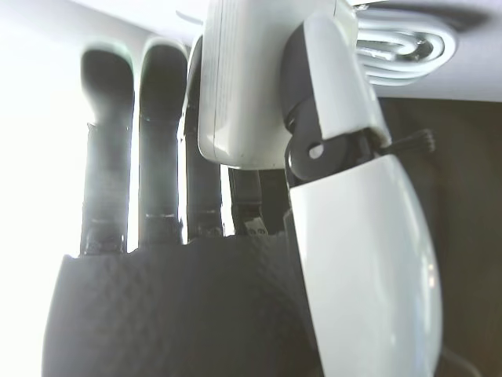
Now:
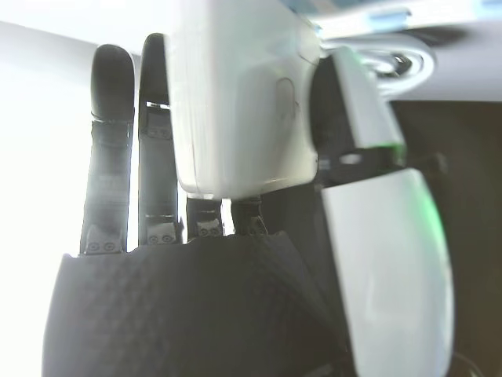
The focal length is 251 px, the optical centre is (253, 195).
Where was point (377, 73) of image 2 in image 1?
[397, 55]
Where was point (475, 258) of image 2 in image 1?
[479, 256]
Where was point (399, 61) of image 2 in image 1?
[420, 44]
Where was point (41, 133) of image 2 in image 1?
[60, 104]
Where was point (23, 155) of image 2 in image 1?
[42, 123]
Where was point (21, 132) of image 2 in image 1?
[41, 101]
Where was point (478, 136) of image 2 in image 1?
[489, 135]
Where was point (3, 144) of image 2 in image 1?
[23, 111]
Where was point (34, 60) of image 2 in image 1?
[58, 30]
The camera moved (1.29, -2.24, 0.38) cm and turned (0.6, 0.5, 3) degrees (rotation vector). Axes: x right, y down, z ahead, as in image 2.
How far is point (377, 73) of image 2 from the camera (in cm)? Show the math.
Same point in image 1: (397, 55)
Lens distortion: too large to triangulate
Depth ≈ 22.7 cm
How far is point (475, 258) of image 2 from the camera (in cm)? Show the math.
Same point in image 1: (479, 256)
Lens distortion: too large to triangulate
Depth ≈ 53.0 cm
